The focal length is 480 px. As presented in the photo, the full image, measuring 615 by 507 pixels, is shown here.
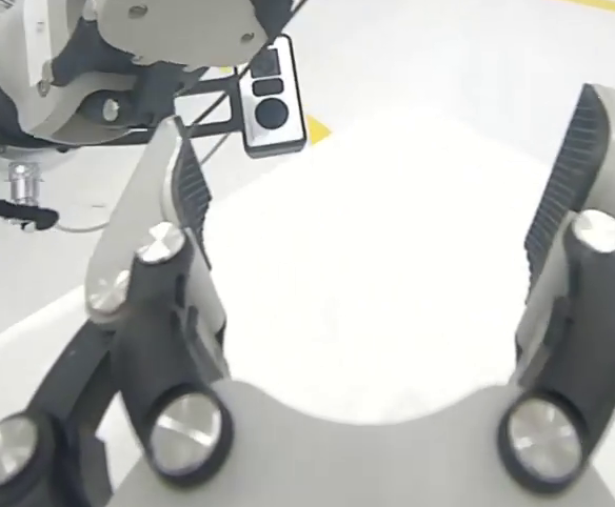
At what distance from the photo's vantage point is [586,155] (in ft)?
0.266

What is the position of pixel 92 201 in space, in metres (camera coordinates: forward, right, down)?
(1.789, -0.749, -0.210)

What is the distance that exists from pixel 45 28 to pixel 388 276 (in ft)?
1.093

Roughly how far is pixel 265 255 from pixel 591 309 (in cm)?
43.5

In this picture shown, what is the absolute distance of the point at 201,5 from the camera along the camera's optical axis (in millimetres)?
132

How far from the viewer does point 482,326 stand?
1.263 ft

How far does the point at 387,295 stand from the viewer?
0.427 metres

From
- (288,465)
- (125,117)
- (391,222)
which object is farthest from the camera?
(391,222)

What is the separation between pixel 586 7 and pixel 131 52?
2.367 meters

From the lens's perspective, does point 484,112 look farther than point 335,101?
No

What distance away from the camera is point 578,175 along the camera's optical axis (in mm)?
81

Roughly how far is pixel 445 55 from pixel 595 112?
79.36 inches

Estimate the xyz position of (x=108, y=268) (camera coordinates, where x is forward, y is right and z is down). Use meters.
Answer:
(0.097, -0.036, 0.001)

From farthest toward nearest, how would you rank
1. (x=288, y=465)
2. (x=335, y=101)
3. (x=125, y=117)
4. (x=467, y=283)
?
(x=335, y=101) > (x=467, y=283) > (x=125, y=117) > (x=288, y=465)

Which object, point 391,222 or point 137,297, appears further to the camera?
point 391,222

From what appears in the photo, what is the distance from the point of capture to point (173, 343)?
83 millimetres

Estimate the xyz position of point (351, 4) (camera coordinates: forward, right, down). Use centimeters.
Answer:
(237.3, 23.5, -138.4)

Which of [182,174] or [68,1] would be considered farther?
[68,1]

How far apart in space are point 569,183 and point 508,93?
175.2cm

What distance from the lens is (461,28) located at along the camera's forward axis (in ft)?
6.368

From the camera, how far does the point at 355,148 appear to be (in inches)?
22.10

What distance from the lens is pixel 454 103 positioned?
1.634 metres

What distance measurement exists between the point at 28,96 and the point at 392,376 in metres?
0.301
